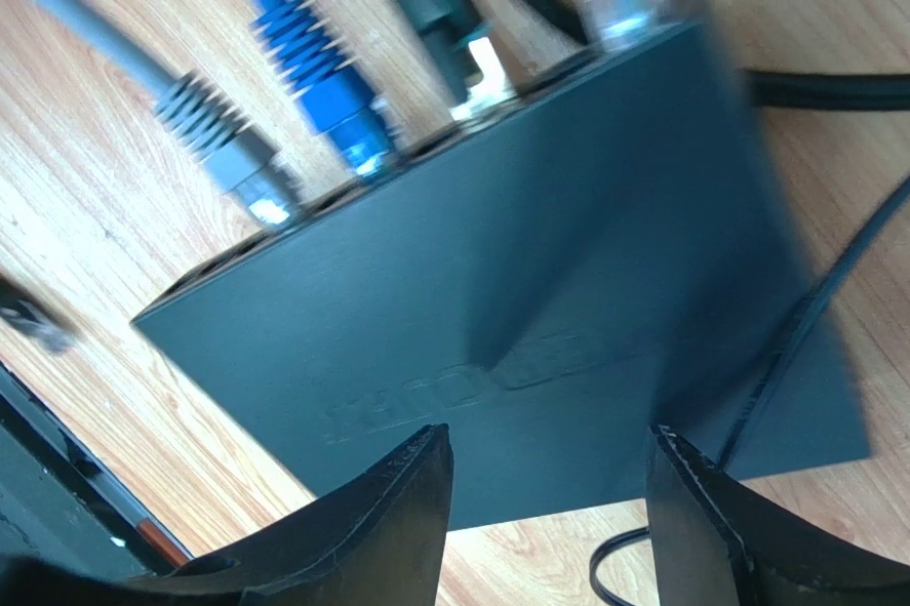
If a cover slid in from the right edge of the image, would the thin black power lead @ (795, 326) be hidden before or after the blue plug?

before

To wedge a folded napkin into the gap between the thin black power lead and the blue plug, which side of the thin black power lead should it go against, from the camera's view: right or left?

left

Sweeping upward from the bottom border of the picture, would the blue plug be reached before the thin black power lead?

no

